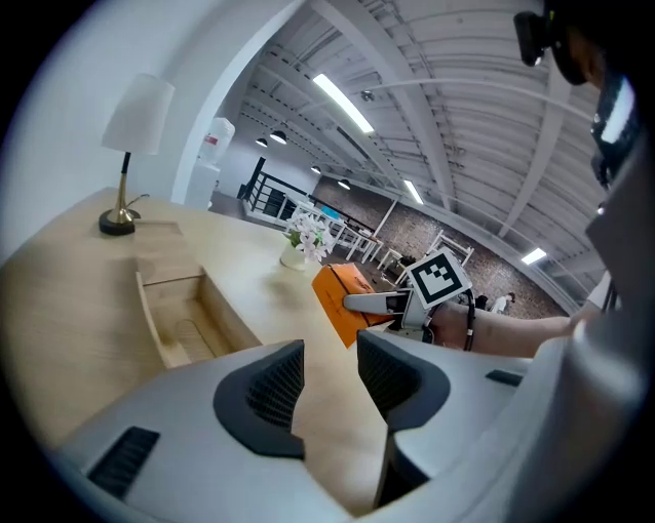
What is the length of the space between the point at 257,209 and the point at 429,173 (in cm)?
431.0

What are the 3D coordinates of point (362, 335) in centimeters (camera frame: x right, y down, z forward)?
(2.2, 4.7, 9.1)

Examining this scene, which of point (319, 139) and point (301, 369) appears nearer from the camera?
point (301, 369)

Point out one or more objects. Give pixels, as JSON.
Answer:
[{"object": "box", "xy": [154, 320]}]

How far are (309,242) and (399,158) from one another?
4239 mm

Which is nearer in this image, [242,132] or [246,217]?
[246,217]

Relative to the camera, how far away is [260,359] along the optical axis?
0.213ft

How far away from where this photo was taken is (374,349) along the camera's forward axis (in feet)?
0.257

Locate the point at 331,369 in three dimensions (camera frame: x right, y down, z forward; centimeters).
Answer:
(0.7, 22.3, 28.1)

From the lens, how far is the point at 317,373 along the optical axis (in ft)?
0.852

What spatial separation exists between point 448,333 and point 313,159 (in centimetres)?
627.8

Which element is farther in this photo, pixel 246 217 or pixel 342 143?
pixel 342 143

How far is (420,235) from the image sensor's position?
437.0cm

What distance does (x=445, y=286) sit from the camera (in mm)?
172

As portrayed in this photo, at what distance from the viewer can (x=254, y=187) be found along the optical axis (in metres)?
3.440

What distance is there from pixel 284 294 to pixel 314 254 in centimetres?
17.1

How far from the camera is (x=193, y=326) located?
0.648 ft

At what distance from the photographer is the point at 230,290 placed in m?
0.325
